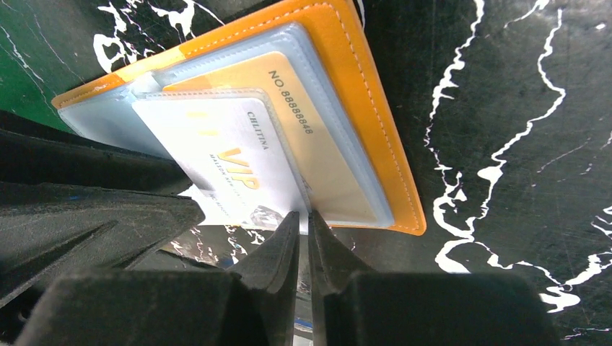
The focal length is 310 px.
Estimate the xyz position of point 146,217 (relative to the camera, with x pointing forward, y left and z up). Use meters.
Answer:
(0.127, 0.065, -0.017)

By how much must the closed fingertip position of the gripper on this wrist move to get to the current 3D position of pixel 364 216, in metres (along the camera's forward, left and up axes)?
(-0.017, -0.026, 0.002)

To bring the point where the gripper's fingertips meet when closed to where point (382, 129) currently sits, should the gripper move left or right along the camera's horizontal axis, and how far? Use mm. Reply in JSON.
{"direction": "right", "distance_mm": 25}

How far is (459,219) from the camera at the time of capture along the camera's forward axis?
0.127 meters

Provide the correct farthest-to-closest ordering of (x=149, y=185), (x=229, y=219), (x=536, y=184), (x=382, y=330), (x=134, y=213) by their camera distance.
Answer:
(x=229, y=219), (x=149, y=185), (x=134, y=213), (x=536, y=184), (x=382, y=330)

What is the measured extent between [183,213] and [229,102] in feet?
0.197

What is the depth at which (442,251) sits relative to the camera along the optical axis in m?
0.148

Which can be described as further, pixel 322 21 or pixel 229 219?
pixel 229 219

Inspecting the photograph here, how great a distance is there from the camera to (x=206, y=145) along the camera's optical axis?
0.414ft

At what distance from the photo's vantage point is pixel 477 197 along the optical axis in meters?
0.115

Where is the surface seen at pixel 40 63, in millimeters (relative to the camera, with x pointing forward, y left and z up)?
(142, 122, 52)

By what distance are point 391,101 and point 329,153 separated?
0.087 feet

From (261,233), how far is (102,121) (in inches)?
4.21

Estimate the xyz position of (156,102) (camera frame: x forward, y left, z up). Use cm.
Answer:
(11.5, 5.5, 2.7)

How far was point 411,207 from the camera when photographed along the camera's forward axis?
0.121 meters

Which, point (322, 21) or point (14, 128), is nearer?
point (322, 21)

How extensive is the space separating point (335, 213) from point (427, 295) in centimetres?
10.5

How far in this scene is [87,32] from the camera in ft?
0.384

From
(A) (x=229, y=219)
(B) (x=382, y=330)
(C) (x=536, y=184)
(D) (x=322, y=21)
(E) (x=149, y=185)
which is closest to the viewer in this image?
(B) (x=382, y=330)

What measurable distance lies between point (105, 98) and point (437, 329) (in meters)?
0.153

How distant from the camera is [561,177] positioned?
0.097 m

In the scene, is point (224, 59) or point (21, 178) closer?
point (224, 59)

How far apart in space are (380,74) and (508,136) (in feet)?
0.139

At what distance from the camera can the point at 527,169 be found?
98mm

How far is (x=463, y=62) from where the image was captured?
81 mm

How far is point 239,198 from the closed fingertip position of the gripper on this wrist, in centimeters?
3.2

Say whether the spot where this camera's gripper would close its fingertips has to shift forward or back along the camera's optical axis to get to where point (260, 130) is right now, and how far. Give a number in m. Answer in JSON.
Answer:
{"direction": "back", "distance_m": 0.041}
